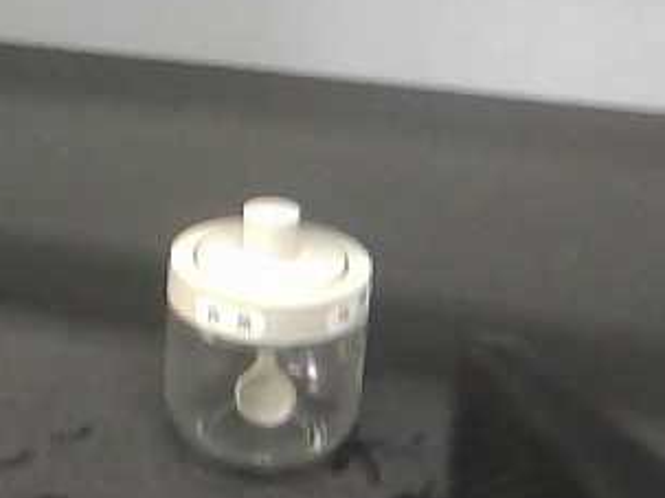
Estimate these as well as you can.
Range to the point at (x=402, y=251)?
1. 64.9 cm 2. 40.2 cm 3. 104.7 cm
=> 1. 64.9 cm
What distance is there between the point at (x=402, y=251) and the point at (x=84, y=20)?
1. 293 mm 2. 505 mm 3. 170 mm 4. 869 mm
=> 2. 505 mm
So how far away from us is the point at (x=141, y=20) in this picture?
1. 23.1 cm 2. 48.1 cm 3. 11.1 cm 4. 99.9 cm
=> 4. 99.9 cm
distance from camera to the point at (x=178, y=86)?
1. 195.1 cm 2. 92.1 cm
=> 2. 92.1 cm
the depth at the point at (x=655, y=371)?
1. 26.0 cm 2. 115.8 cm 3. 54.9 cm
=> 3. 54.9 cm
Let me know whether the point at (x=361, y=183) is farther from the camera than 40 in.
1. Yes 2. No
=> 2. No
